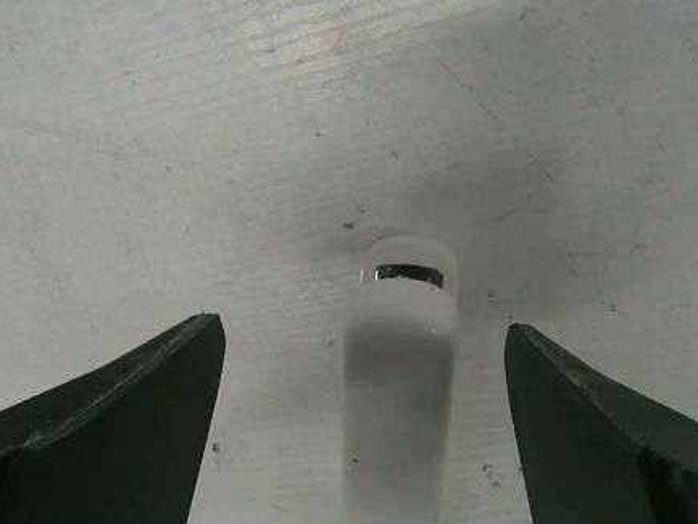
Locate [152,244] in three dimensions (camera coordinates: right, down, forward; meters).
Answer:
(-0.063, -0.006, 0.206)

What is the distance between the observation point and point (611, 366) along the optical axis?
0.194 meters

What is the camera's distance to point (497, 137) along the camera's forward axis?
17.7cm

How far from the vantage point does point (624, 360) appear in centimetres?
19.2

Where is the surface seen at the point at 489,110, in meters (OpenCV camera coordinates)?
(0.039, -0.042, 0.175)

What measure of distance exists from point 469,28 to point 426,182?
4.4cm

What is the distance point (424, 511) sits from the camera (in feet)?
0.566

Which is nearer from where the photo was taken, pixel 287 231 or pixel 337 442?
pixel 287 231

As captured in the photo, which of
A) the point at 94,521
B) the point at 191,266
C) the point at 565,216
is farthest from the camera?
the point at 191,266

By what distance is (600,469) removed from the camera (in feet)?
0.264

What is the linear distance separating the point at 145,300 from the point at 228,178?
0.172ft

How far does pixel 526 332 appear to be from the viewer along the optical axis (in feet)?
0.427

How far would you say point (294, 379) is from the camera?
0.701 ft

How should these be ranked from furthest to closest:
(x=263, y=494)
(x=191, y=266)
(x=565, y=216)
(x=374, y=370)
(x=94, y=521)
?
(x=263, y=494) → (x=191, y=266) → (x=565, y=216) → (x=374, y=370) → (x=94, y=521)

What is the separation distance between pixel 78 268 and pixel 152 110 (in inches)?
2.38

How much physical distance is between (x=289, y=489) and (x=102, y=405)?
0.492 feet

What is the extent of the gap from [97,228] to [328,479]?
0.380 feet

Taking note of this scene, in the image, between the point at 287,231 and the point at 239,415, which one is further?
the point at 239,415

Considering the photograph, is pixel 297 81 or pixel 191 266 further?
pixel 191 266

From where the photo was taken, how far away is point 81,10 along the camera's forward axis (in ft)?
0.607

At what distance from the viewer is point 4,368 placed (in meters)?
0.232

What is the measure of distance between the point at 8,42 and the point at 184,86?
55mm

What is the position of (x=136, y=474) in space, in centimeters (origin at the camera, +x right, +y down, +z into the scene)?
(-3.4, 3.4, 10.3)
